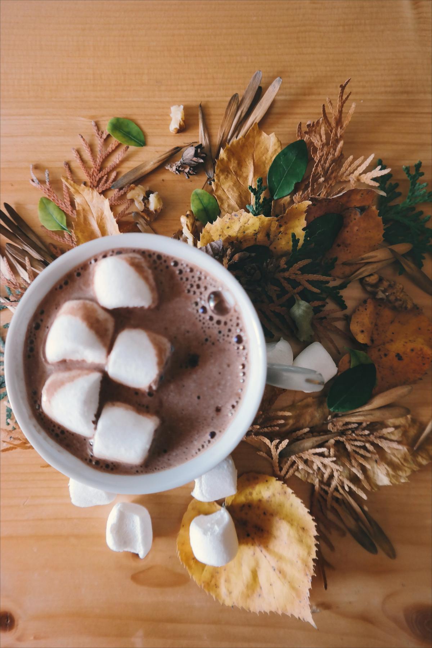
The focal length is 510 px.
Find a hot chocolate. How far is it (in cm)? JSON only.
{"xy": [136, 361], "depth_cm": 19.5}
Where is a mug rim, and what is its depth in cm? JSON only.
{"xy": [61, 452], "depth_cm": 20.5}
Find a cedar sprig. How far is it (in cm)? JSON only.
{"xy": [333, 153], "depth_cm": 24.2}
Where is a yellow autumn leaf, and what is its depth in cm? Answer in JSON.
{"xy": [260, 550], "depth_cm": 24.6}
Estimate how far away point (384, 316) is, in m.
0.248
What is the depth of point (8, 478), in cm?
25.8
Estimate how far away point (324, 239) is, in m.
0.241
